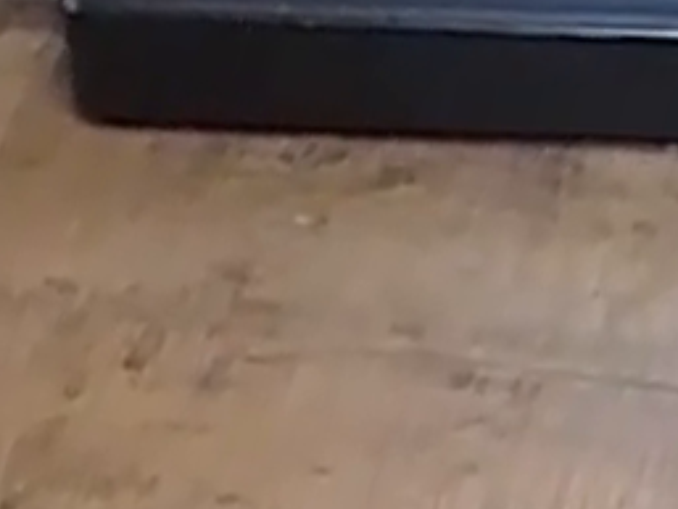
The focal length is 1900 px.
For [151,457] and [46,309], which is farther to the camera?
[46,309]

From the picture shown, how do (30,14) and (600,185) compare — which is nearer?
(600,185)

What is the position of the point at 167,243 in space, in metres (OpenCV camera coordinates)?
(-0.026, -0.002, 0.287)

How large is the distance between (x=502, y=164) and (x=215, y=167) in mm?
46

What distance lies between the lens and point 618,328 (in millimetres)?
268

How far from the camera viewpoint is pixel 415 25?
29.7 centimetres

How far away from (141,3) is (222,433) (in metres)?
0.085

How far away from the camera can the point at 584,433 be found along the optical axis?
0.252 m

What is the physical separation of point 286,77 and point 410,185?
2.7 cm

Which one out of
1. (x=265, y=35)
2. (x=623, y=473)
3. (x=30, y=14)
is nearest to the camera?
(x=623, y=473)

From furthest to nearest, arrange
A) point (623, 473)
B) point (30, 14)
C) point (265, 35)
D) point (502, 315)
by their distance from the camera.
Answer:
point (30, 14)
point (265, 35)
point (502, 315)
point (623, 473)

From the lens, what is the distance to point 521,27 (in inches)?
11.58

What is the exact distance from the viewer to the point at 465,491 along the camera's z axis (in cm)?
24.5

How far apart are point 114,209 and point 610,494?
0.095 m

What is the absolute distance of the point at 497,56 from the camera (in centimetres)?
29.7

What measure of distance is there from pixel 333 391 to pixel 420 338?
16 millimetres

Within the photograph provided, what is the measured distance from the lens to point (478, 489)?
0.245 metres

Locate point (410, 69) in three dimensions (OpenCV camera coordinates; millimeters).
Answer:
(11, -29, 300)

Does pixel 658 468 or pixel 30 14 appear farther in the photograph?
pixel 30 14

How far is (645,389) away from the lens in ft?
0.840

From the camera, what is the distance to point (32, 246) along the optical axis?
0.940ft

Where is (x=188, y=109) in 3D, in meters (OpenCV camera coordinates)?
(-0.024, -0.024, 0.310)
